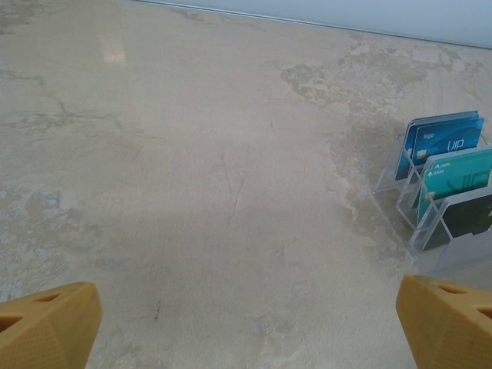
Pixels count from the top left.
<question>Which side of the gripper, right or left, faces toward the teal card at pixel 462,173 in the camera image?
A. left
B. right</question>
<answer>B</answer>
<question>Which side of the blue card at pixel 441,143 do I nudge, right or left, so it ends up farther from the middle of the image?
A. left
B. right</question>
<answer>A</answer>
